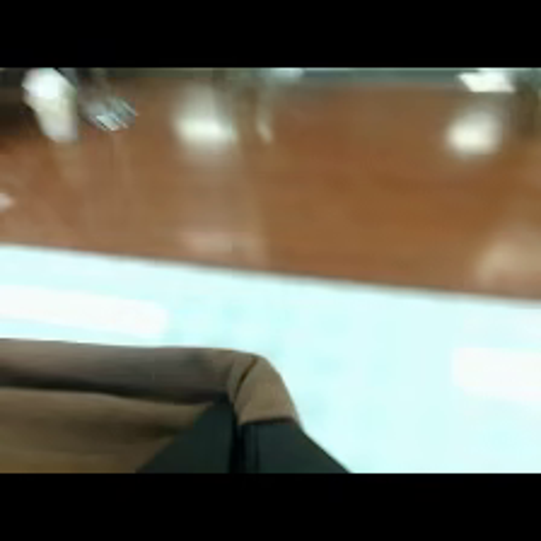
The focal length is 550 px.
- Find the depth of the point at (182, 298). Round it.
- 0.88 m.
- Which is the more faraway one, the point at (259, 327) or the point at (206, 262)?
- The point at (206, 262).
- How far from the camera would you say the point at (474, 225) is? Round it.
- 0.93 m.
